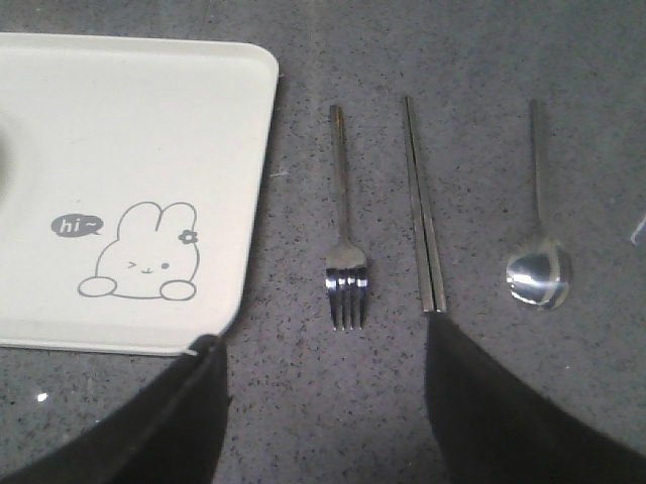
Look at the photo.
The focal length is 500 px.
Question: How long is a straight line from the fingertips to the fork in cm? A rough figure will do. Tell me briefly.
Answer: Measured at the fingertips, my distance to the fork is 18 cm.

